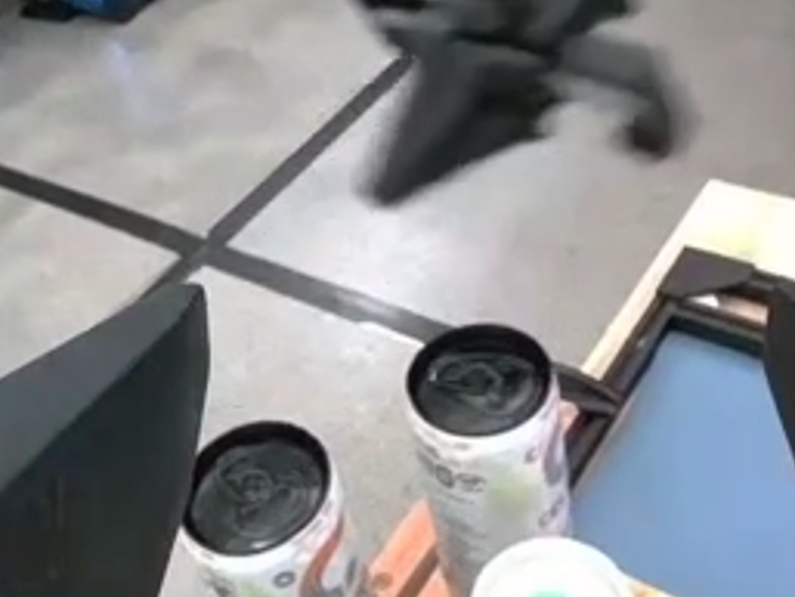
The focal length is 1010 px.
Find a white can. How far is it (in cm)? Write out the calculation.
Location: (267, 536)
Endpoints: (212, 596), (353, 549)
Span in the image = √((353 − 212)² + (596 − 549)²) = 149 px
Physical span ≈ 5.2 cm
Depth = focal length × physical span ÷ span in the image = 1010 × 5.2 ÷ 149 = 35.2 cm
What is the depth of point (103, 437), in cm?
7.8
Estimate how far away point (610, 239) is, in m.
2.095
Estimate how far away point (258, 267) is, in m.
2.206
